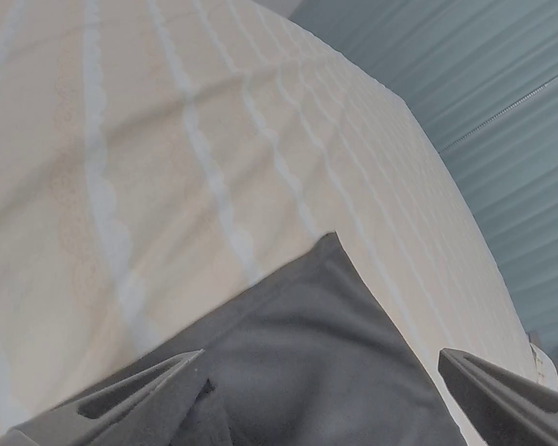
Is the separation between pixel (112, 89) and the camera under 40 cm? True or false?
True.

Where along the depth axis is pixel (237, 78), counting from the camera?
25 cm.

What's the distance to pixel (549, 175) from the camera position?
85 cm.

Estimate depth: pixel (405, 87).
133 cm.

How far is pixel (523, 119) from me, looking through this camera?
90 cm.

